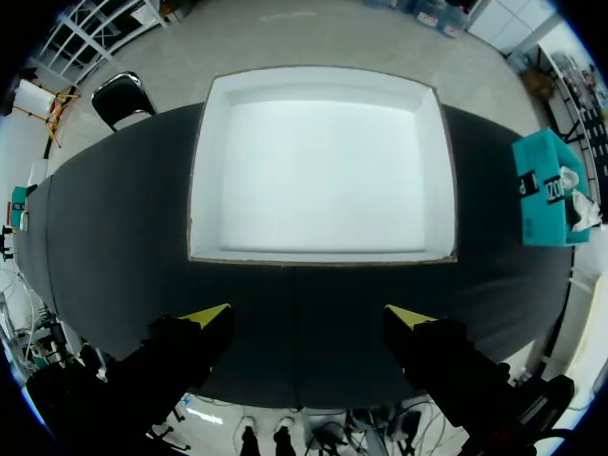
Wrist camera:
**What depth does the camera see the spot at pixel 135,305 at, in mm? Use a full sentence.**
The depth of the spot at pixel 135,305 is 360 mm.

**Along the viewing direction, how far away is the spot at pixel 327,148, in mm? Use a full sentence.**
The z-distance from the camera to the spot at pixel 327,148 is 351 mm.

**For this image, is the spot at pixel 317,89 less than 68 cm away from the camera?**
Yes

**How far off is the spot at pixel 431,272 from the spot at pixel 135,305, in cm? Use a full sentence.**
Measured point to point, the spot at pixel 135,305 and the spot at pixel 431,272 are 65.4 cm apart.

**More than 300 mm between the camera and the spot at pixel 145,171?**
Yes

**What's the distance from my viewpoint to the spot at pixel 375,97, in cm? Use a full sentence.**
In this image, the depth of the spot at pixel 375,97 is roughly 32.3 cm.

